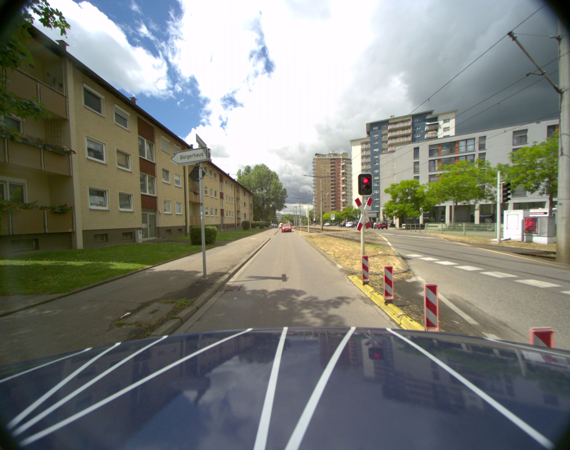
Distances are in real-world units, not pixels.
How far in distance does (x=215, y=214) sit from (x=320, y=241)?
1882 centimetres

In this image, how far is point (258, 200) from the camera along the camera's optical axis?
65190mm

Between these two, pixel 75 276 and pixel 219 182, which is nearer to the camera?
pixel 75 276

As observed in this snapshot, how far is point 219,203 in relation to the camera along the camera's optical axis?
31.2 meters

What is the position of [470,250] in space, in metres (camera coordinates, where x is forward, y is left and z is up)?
(10.04, -9.23, -1.18)

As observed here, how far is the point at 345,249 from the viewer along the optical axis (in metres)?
11.1

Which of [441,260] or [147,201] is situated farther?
[147,201]

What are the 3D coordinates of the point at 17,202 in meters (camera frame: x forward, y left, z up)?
(9.08, 12.21, 1.10)

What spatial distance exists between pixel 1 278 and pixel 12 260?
3245mm

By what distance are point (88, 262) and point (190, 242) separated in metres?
8.35

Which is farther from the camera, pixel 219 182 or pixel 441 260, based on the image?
pixel 219 182

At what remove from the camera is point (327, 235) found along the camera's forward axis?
915 inches

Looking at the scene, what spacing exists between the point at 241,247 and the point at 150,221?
842cm

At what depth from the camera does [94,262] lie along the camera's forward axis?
7.31 meters

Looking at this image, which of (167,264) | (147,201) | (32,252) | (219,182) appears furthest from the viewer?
(219,182)

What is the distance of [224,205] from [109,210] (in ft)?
72.1

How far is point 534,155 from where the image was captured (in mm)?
13189

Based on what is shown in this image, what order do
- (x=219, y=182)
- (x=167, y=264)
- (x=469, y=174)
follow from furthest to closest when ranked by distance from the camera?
1. (x=219, y=182)
2. (x=469, y=174)
3. (x=167, y=264)

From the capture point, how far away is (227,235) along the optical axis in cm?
2268

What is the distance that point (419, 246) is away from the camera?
12362 mm

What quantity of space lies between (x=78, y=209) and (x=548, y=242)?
24.3 metres

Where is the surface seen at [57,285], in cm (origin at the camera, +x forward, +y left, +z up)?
(501, 572, -145)

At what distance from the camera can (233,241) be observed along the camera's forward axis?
17.4 m
